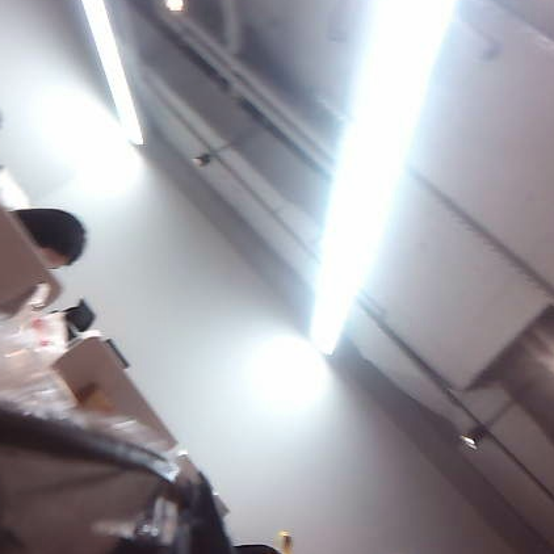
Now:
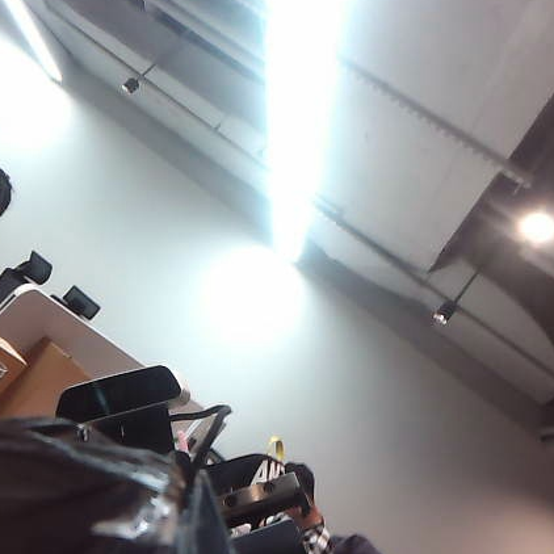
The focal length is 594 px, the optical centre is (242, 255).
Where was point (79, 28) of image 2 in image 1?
[165, 100]
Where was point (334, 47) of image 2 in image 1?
[403, 158]
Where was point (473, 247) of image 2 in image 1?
[512, 374]
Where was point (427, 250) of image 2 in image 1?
[465, 368]
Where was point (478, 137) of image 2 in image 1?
[533, 266]
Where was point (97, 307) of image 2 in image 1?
[126, 364]
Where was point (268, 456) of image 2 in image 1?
[275, 550]
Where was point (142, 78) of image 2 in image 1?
[214, 155]
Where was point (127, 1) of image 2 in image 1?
[215, 84]
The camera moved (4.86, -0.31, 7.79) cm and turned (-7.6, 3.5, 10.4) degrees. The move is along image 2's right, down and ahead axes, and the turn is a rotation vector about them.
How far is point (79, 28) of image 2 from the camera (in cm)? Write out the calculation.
Same point in image 1: (165, 100)
Lens distortion: small
Without the rotation = (165, 100) rotated by (7.6, -3.5, -10.4) degrees = (88, 31)
Disparity in x = 88 − 79 = 9 px, too small to triangulate
Estimated depth ≈ 509.8 cm
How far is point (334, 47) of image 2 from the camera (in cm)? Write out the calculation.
Same point in image 1: (403, 158)
Lens distortion: small
Without the rotation = (403, 158) rotated by (7.6, -3.5, -10.4) degrees = (342, 52)
Disparity in x = 342 − 334 = 8 px, too small to triangulate
Estimated depth ≈ 279.0 cm
